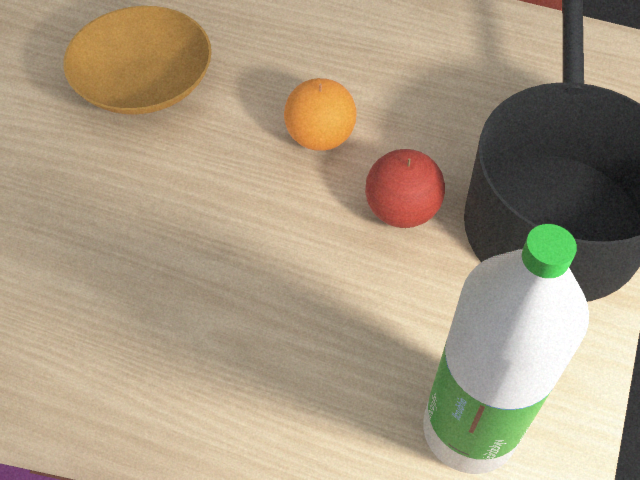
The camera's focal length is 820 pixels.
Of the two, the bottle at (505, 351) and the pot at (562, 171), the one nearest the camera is the bottle.
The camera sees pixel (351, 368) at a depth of 79.0 cm.
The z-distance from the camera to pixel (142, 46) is 101.9 cm.
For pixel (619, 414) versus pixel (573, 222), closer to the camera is pixel (619, 414).
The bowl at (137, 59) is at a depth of 101.3 cm.
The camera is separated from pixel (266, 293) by 83.5 cm.
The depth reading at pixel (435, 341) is 80.6 cm.
